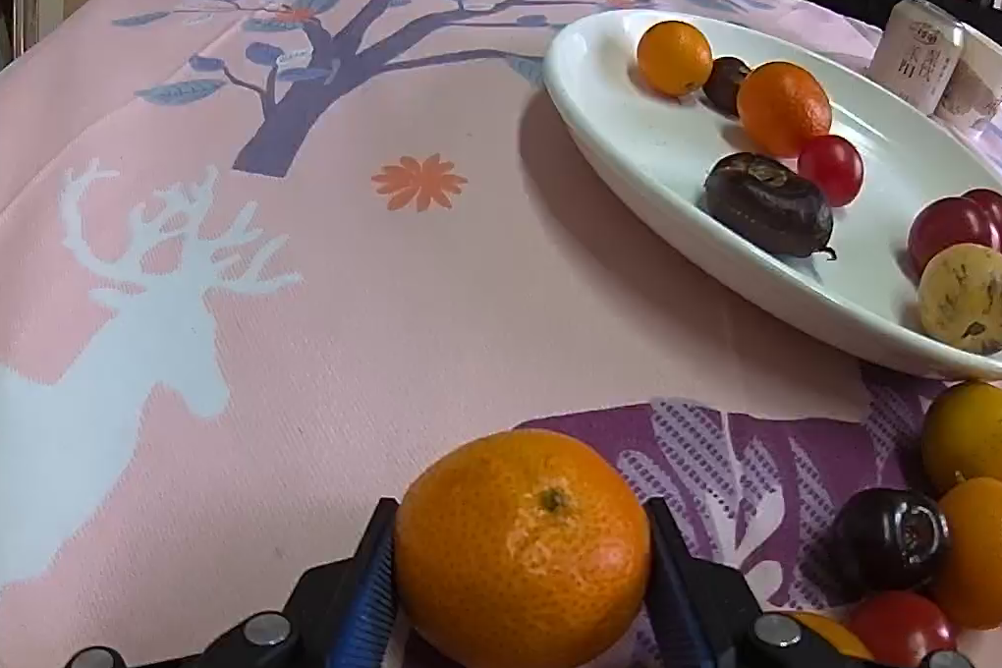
Horizontal direction for moving the speckled yellow fruit located at (978, 426) to the big orange located at (520, 542)? (left/right) left
The white plate located at (651, 147) is the destination. Which way should the paper cup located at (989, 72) be pushed: left or right? left
Does the big orange located at (520, 542) measure wider than 0.033 m? yes
Does moving the white plate located at (651, 147) to where the big orange located at (520, 542) is mean moving it farther from the camera or closer to the camera? closer
